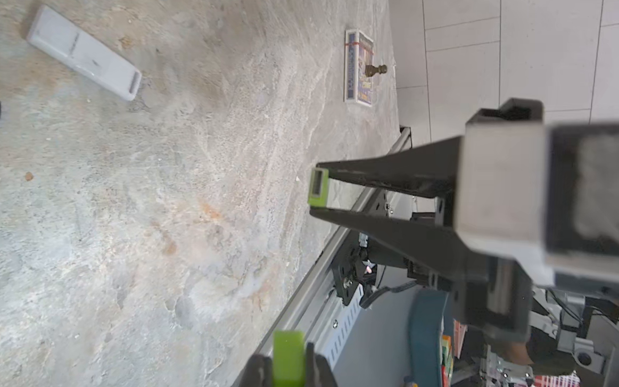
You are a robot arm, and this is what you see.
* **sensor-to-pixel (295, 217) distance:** 37.1 cm
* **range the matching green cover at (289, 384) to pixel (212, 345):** 21.5 cm
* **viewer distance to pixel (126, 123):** 19.6 cm
